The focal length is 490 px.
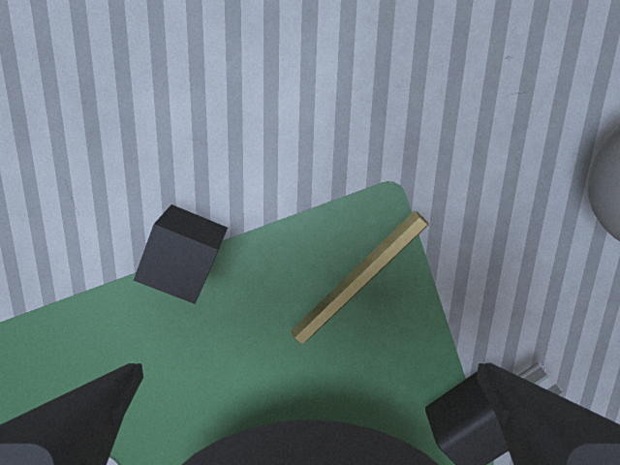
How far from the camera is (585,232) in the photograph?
0.222 meters

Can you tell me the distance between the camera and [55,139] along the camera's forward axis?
207 mm

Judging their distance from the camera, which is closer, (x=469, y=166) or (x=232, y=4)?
(x=232, y=4)

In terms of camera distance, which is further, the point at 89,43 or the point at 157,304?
the point at 157,304

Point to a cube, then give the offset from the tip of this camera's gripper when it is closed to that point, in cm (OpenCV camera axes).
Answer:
[179, 253], offset (-5.2, -3.6, 3.6)

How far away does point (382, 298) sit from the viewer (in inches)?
9.16

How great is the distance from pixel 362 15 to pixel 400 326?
140 millimetres

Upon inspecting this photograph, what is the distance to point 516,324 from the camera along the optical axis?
238 mm

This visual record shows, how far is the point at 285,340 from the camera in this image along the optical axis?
0.240 meters

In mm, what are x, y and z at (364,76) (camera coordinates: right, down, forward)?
(22, -63, 199)

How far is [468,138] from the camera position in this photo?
8.16 inches

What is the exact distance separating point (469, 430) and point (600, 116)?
0.483 ft

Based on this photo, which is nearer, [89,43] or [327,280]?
[89,43]

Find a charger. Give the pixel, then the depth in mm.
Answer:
(473,420), 223 mm

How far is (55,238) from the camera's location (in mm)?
222

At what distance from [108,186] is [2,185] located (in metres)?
0.046

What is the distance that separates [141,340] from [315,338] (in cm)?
8.4

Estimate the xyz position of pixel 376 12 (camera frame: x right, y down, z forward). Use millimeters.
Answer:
(26, -85, 191)

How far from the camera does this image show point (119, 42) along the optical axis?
19.4cm
